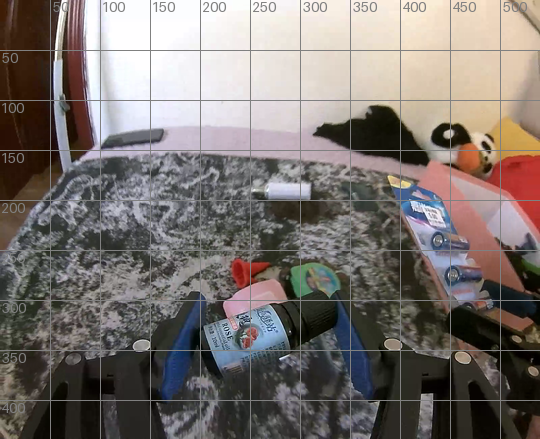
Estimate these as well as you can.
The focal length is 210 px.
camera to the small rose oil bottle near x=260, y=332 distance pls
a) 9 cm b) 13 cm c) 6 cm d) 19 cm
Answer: a
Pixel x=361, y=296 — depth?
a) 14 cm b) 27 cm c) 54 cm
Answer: b
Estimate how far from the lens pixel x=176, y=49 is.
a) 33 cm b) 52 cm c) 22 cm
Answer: b
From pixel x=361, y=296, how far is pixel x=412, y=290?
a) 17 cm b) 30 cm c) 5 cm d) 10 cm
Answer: d
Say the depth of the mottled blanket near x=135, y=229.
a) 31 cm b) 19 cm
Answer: a
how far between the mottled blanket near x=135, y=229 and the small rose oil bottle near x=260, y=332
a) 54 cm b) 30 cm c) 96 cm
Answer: b
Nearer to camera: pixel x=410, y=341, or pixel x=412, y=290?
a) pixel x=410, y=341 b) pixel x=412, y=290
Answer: a
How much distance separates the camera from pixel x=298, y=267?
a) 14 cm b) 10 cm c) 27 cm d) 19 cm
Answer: c
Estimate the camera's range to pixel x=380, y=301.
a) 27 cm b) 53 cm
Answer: a
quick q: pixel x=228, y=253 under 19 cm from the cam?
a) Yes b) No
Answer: b
